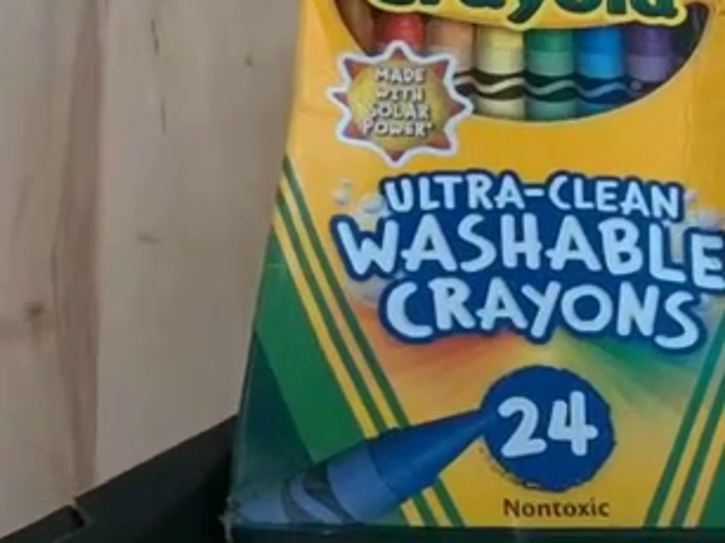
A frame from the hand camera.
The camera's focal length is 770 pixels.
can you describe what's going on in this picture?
a mostly yellow and green box of crayola washable crayons stands in front of a light wooden surface, with its right side and top cut off by the frame. a few colored crayons show through the opening near the top. there's something black at the lower left, next to the box.
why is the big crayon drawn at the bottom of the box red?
it's actually blue, not red.
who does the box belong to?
i can't tell who owns it from the photo.
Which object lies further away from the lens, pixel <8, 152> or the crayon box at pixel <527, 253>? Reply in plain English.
That's pixel <8, 152>.
